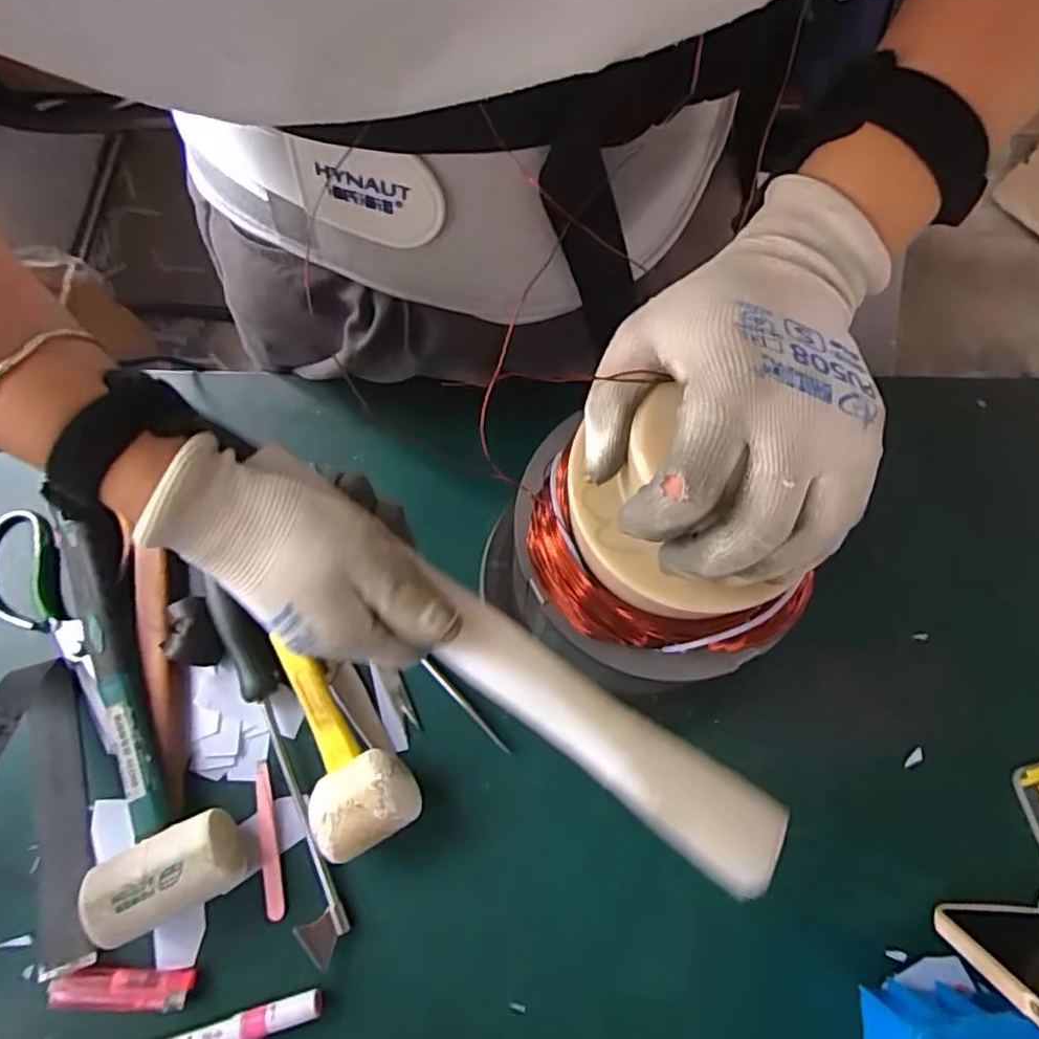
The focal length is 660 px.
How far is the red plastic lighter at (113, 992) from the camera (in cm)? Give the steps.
Edges: (47, 988), (190, 991)
True span ≈ 8.4 cm
Span in the image = √((190 - 47)² + (991 - 988)²) = 143 px
Depth = focal length × true span / span in the image = 660 × 8.4 / 143 = 38.8 cm
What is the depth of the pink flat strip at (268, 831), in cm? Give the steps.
Edges: (260, 763), (277, 922)
True span ≈ 10.1 cm
Span in the image = √((277 - 260)² + (922 - 763)²) = 160 px
Depth = focal length × true span / span in the image = 660 × 10.1 / 160 = 41.7 cm
